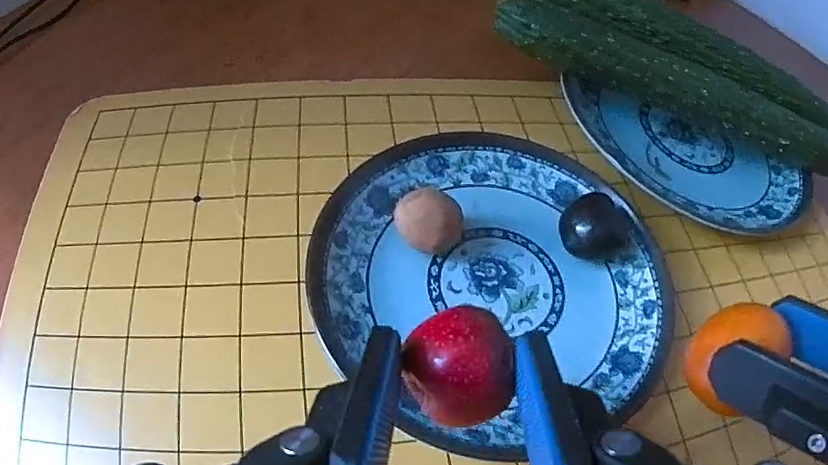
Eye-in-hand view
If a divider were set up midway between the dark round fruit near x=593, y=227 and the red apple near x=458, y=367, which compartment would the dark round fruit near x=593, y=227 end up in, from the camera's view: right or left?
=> Right.
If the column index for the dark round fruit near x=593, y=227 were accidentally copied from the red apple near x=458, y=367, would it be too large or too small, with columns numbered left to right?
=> Too small.
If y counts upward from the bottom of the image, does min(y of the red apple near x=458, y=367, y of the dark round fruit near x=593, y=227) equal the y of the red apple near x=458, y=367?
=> Yes.
